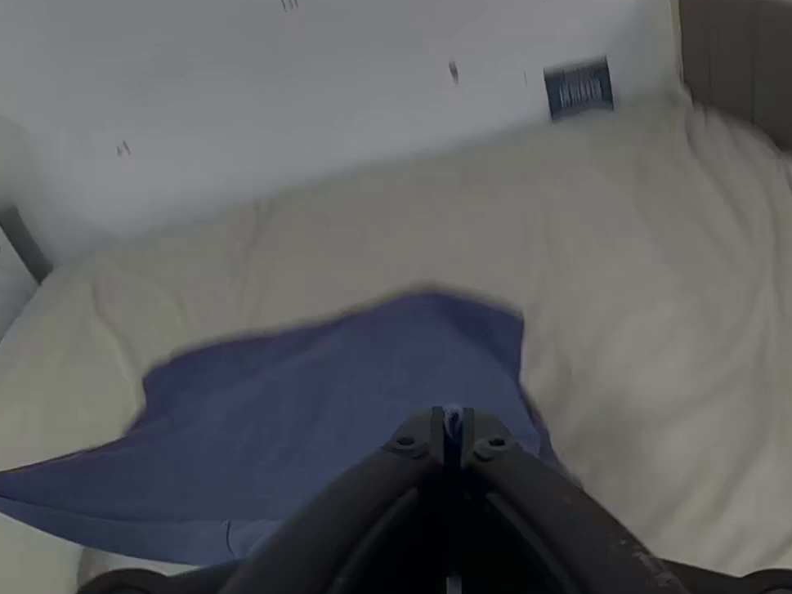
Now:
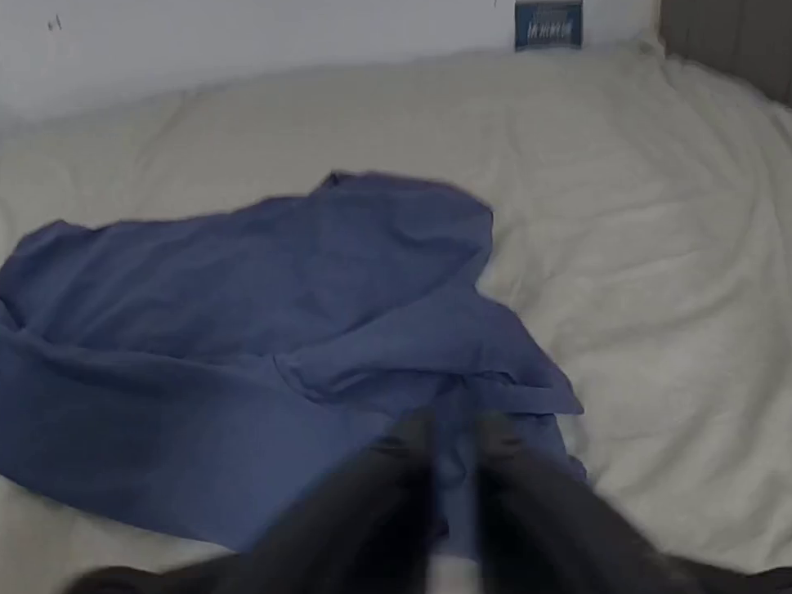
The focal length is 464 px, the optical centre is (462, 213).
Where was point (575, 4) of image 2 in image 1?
[601, 64]
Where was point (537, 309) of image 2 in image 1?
[564, 411]
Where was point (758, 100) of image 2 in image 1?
[774, 153]
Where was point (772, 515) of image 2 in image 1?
[735, 563]
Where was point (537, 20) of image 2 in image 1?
[567, 84]
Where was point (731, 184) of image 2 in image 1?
[739, 263]
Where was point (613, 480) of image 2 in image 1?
hidden
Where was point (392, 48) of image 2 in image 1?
[438, 133]
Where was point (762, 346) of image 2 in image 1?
[746, 425]
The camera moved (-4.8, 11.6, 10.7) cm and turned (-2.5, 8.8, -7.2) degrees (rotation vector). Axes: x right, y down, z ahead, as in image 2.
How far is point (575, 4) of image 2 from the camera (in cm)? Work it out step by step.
Match in image 1: (601, 64)
Lens distortion: too large to triangulate
Depth by eye ≈ 107.1 cm
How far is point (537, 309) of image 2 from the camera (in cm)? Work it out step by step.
Match in image 1: (564, 411)
Lens distortion: too large to triangulate
Depth by eye ≈ 37.1 cm
